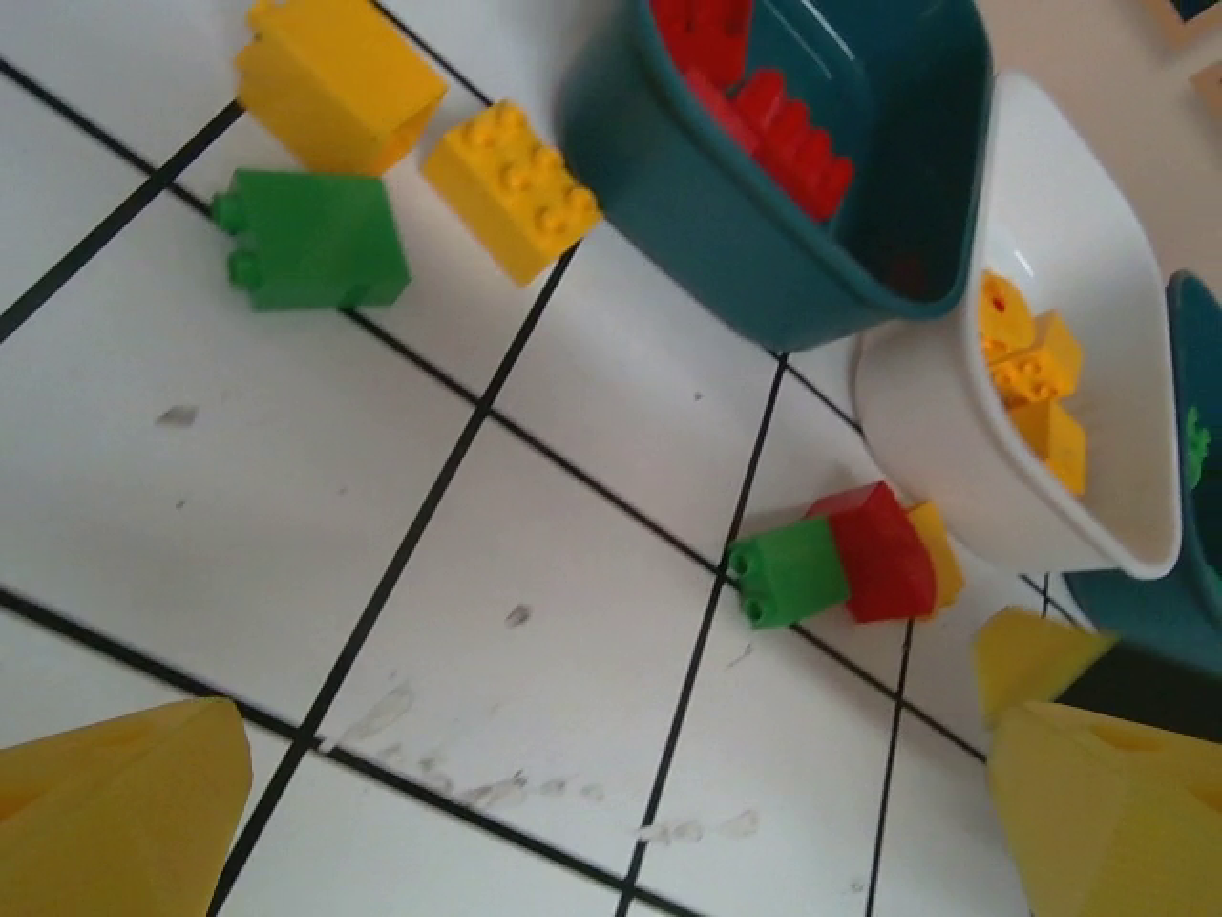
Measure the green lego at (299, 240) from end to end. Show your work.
Real size: about 4.0 cm
Opposite edges: (237, 240), (400, 240)
Apparent size = 400 - 237 = 163 px
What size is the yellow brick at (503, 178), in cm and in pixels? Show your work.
Real size: about 4.6 cm
Opposite edges: (459, 127), (563, 249)
Apparent size = sqrt((563 - 459)^2 + (249 - 127)^2) = 160 px
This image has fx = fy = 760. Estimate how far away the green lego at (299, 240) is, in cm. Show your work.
Depth = focal length * real size / apparent size = 760 * 4.0 / 163 = 18.7 cm
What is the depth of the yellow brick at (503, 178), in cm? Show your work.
Depth = focal length * real size / apparent size = 760 * 4.6 / 160 = 21.8 cm
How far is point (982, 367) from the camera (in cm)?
26.8
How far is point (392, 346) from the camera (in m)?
0.211
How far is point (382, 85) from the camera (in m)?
0.195
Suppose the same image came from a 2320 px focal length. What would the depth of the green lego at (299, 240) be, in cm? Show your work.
Depth = focal length * real size / apparent size = 2320 * 4.0 / 163 = 56.9 cm
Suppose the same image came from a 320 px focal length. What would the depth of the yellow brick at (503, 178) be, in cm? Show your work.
Depth = focal length * real size / apparent size = 320 * 4.6 / 160 = 9.2 cm
